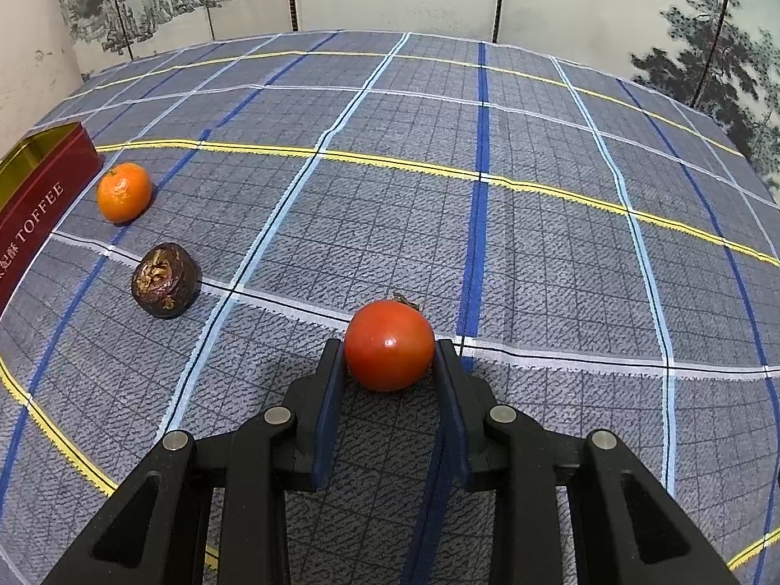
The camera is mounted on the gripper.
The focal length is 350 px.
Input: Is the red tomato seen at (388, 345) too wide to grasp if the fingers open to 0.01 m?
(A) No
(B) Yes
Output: B
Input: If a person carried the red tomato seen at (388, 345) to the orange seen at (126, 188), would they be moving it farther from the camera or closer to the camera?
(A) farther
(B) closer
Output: A
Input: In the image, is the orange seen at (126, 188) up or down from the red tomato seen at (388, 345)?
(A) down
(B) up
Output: B
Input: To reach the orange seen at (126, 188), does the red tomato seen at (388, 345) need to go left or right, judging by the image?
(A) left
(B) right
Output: A
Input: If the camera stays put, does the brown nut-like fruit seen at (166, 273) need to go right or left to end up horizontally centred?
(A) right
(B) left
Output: A
